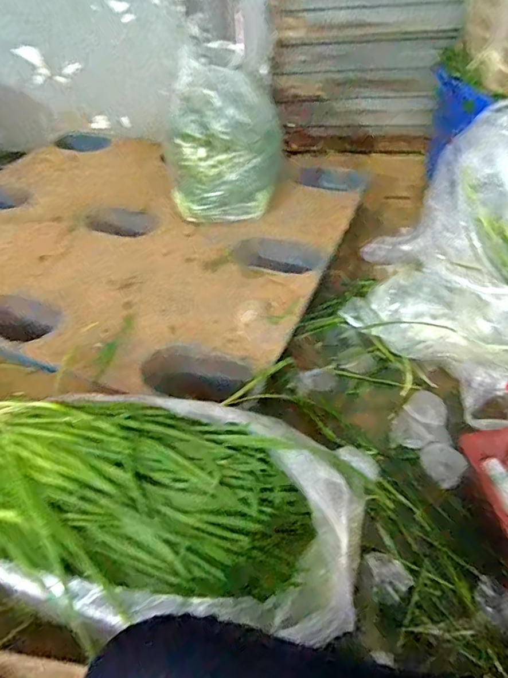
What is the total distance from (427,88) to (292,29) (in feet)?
1.566

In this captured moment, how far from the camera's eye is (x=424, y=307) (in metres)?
0.963

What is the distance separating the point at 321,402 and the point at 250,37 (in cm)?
124.0

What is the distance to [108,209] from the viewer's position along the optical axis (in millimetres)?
1198

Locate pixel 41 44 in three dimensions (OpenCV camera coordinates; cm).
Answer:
(-68.0, -94.2, 141.0)

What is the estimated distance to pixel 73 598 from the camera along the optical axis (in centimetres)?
51.6

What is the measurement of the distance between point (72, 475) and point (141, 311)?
16.93 inches

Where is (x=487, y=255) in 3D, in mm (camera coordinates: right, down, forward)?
(522, -186, 984)

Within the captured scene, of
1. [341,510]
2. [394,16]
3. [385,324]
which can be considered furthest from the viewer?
[394,16]

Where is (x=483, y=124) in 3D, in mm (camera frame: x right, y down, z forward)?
(511, -478, 982)

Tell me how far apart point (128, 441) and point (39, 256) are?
0.712 m

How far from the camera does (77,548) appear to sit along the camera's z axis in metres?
0.540

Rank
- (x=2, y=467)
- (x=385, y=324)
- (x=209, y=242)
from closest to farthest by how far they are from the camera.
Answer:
(x=2, y=467)
(x=385, y=324)
(x=209, y=242)

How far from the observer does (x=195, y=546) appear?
1.812ft

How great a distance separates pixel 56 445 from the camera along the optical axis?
0.598 meters

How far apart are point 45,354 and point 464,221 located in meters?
0.939

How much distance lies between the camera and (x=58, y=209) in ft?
3.957

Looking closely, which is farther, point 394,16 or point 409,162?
point 409,162

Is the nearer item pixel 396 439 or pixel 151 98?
pixel 396 439

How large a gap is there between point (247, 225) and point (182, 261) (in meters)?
0.209

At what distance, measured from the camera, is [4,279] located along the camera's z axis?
1.056m

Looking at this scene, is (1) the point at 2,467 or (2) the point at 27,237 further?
(2) the point at 27,237

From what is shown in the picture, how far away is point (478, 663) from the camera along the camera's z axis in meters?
0.603
